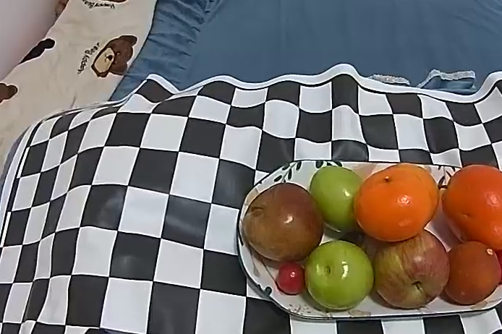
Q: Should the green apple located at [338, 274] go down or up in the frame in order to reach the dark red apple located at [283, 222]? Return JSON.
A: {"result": "up"}
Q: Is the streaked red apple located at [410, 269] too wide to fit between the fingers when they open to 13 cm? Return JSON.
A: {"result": false}
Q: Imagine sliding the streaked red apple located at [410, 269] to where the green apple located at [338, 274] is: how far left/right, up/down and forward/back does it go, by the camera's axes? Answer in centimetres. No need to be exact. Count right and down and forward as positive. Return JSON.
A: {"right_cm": -6, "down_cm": 0, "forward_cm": 0}
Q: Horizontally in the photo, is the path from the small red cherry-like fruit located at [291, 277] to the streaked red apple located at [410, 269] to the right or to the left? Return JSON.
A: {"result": "right"}
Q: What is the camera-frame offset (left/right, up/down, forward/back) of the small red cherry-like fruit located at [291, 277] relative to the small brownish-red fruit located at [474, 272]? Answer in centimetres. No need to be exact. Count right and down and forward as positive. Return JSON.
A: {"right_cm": -15, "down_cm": 0, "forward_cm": 1}
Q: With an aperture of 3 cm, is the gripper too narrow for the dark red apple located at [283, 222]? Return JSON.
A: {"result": true}
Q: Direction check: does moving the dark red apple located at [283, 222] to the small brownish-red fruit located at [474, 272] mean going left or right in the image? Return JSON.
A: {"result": "right"}
